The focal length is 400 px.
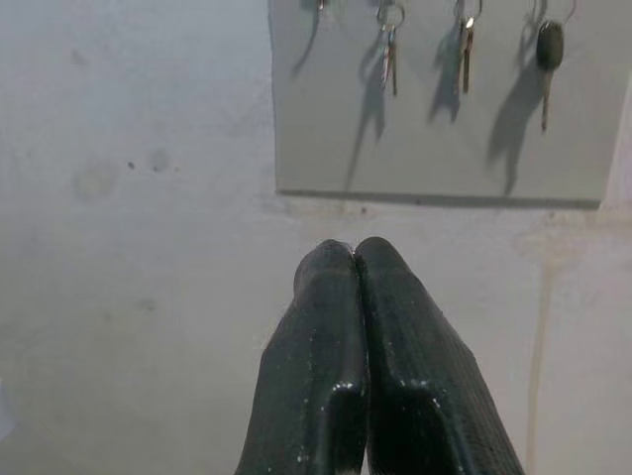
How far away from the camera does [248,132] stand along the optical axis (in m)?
0.427

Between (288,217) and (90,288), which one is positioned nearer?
(288,217)

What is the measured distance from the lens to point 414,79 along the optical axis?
14.20 inches

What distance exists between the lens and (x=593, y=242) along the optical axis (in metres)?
0.369

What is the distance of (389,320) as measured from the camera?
0.066m

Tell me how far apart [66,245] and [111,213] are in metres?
0.096

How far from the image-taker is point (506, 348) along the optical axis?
0.424 meters

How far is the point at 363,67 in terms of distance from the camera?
370 millimetres

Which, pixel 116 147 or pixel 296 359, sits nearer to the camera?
pixel 296 359

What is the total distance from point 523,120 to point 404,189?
0.119m

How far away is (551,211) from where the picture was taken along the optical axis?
36.9 centimetres

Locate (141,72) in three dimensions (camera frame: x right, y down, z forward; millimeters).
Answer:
(-194, -182, 442)

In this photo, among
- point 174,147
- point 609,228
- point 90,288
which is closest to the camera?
point 609,228

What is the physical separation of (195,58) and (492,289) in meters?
0.390

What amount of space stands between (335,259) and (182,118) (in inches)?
16.34

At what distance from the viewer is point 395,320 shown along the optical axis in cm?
6.6

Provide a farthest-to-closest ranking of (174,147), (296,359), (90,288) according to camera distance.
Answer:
1. (90,288)
2. (174,147)
3. (296,359)

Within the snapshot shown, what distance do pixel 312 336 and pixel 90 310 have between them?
0.609 meters

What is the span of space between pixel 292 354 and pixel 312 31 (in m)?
0.378

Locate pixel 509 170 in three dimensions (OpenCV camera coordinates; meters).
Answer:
(0.176, -0.061, 0.364)

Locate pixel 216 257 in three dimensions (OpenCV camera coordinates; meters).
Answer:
(-0.120, 0.025, 0.487)

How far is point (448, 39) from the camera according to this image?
1.125 ft

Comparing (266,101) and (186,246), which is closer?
(266,101)
